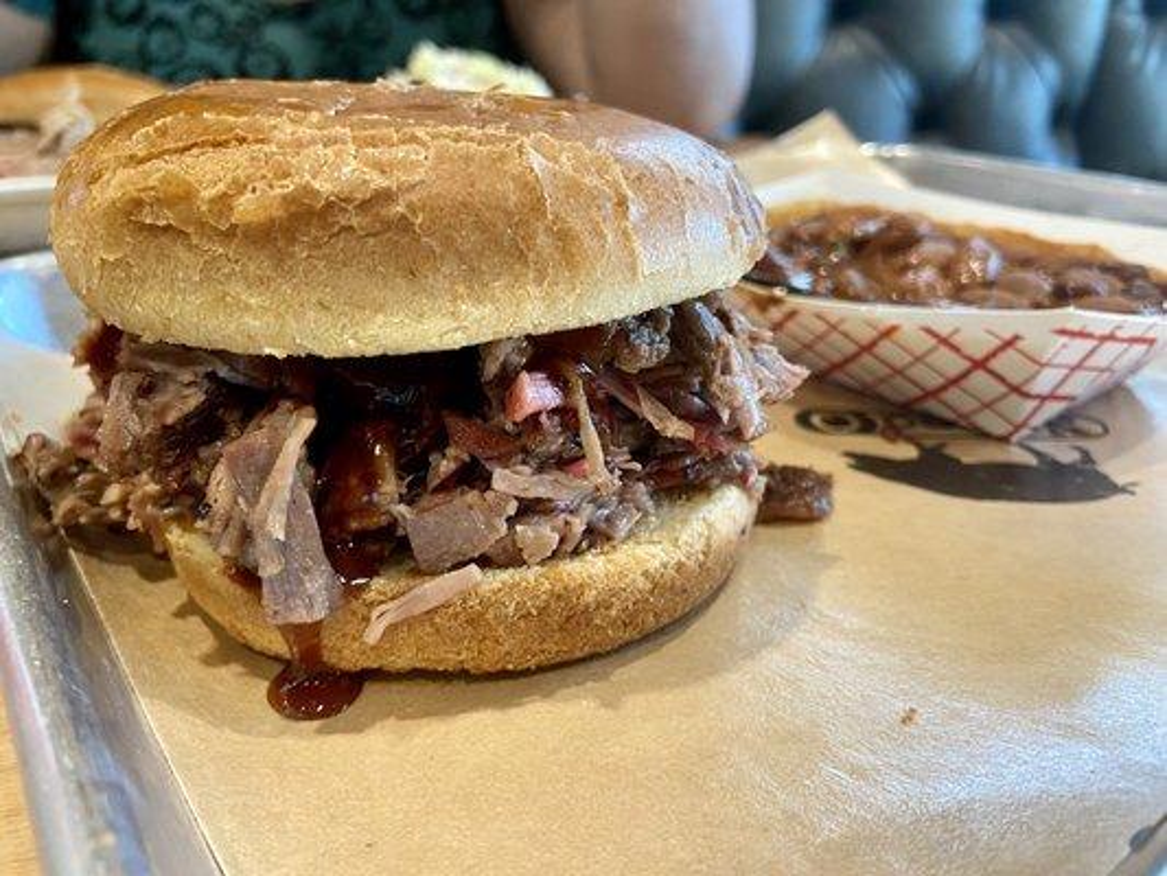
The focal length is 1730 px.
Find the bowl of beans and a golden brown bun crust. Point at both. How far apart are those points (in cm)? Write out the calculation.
Bowl of beans: pixel (955, 312), depth ≈ 38.6 cm
Golden brown bun crust: pixel (388, 220), depth ≈ 27.9 cm
Offset across the image ≈ 11.4 cm
Depth offset = 38.6 − 27.9 = 10.7 cm
Distance = √(offset across the image² + depth offset²) = √(11.4² + 10.7²) = 15.6 cm
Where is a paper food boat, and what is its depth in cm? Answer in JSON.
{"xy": [968, 338], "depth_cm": 38.7}
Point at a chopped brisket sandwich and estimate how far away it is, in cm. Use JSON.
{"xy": [417, 371], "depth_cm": 30.3}
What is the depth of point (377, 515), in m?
0.293
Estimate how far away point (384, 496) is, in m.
0.293
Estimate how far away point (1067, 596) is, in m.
0.341
